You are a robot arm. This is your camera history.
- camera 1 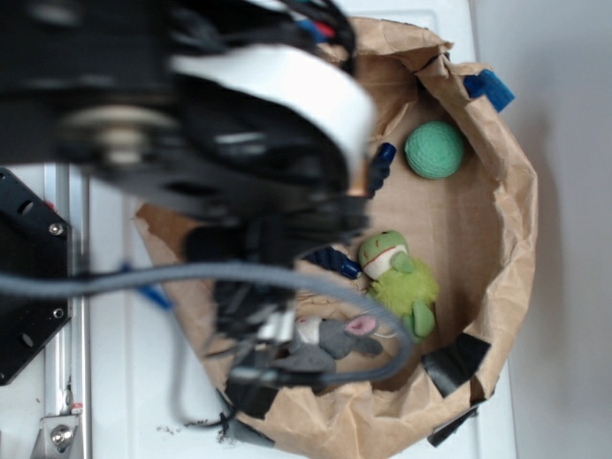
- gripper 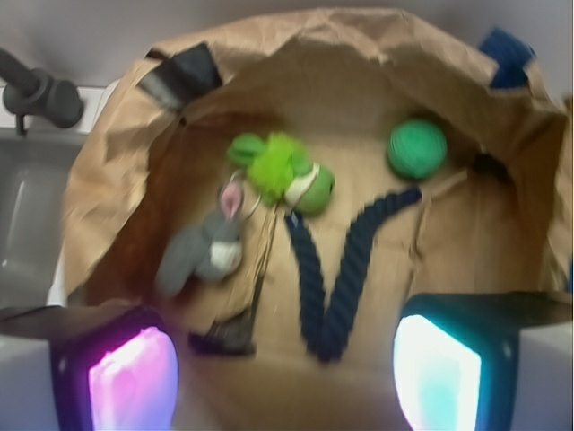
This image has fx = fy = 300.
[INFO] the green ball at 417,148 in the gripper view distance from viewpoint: 20.3 cm.
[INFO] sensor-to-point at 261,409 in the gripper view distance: 20.5 cm.
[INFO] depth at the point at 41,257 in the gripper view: 33.6 cm.
